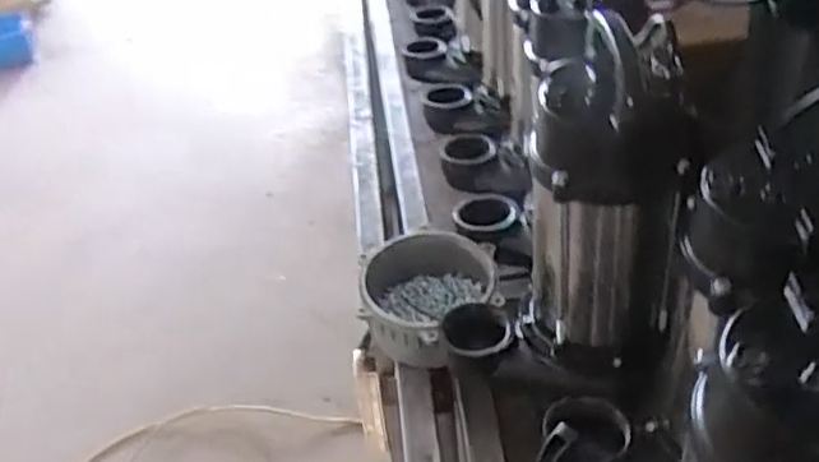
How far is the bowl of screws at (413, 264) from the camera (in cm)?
89.2
